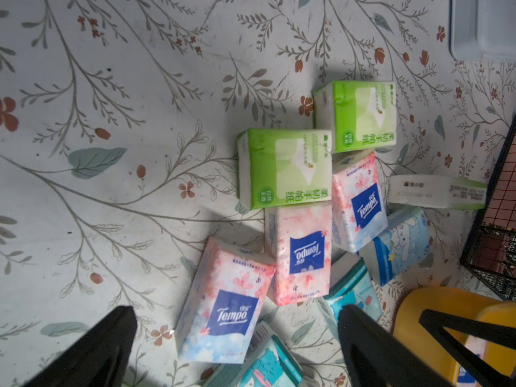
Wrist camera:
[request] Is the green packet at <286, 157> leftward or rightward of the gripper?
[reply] right
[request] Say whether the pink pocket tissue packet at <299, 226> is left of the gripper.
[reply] no
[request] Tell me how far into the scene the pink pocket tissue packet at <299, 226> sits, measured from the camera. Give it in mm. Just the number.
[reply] 164
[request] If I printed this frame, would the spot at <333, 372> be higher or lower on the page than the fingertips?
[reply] lower
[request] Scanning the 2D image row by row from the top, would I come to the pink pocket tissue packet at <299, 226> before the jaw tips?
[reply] yes
